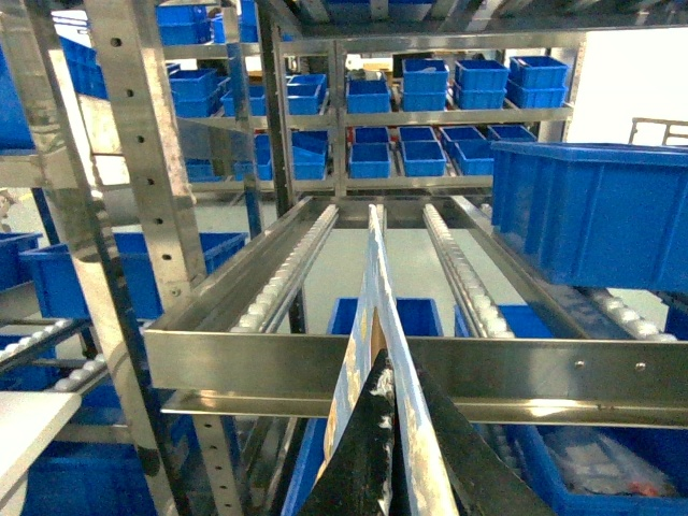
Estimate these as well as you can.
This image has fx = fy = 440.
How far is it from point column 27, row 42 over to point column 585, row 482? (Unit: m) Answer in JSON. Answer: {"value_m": 1.19}
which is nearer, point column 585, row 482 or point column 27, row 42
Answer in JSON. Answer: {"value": "point column 27, row 42"}
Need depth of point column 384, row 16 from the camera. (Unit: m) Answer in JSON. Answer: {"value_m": 1.01}
